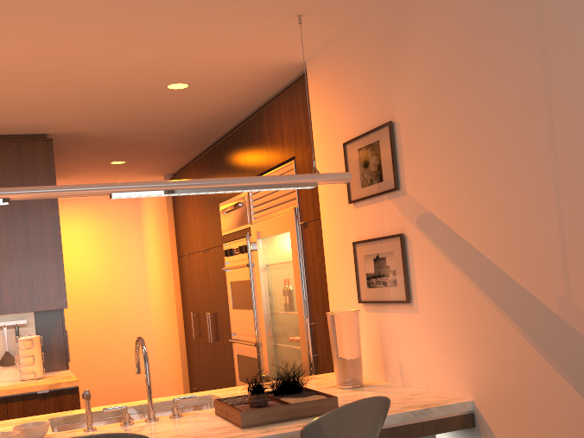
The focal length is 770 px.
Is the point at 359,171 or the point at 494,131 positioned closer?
the point at 494,131

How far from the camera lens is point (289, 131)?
4592 mm

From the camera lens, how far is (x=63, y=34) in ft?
11.1

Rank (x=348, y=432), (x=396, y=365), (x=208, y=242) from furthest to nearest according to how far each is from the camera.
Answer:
(x=208, y=242) > (x=396, y=365) > (x=348, y=432)

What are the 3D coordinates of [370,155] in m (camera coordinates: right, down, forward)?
(0.36, -0.29, 3.51)

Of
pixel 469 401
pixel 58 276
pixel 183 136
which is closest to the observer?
pixel 469 401

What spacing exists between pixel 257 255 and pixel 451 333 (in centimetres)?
245

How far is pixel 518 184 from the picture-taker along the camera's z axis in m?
2.55

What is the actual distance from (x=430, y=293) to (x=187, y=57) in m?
1.75

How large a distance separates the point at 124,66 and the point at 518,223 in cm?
228

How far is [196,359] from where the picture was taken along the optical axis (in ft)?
24.0

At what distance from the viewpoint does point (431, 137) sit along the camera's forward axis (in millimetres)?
3039

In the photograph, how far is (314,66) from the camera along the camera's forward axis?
4085mm

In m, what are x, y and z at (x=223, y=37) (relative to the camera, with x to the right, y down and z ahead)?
(-0.32, -0.85, 3.64)

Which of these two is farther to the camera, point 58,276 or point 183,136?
point 183,136

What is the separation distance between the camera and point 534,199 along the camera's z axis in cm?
248

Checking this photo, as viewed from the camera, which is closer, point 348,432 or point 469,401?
point 348,432

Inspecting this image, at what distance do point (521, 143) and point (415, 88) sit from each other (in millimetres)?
714

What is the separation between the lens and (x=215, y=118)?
5.39 m

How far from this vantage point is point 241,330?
578 cm

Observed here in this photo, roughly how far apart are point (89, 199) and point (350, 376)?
6.37m

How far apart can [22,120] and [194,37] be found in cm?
181

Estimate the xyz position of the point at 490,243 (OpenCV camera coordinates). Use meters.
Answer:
(0.70, 0.09, 2.71)
